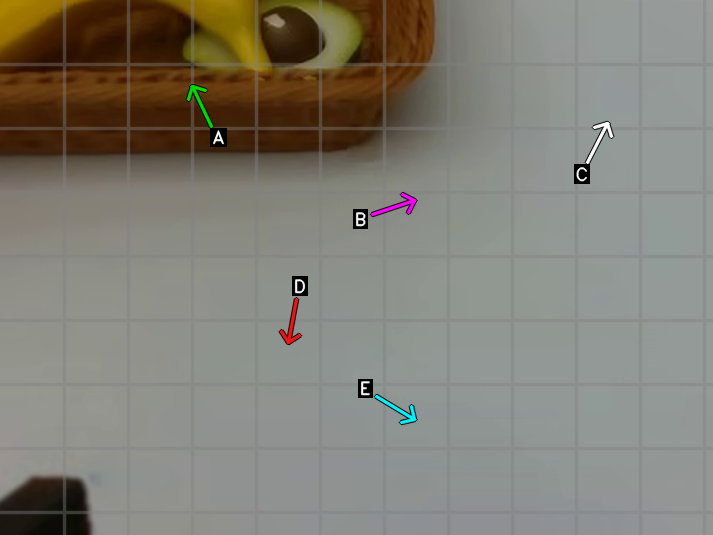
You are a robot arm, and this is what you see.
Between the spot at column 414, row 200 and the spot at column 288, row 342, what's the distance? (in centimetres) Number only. 10.0
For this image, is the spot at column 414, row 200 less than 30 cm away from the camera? no
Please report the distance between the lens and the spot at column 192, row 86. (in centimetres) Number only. 45.2
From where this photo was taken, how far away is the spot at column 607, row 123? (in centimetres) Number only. 51.8
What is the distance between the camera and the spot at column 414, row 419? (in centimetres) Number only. 40.5
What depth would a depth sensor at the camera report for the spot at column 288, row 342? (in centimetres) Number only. 43.4
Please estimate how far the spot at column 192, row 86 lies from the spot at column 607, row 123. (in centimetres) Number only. 20.9
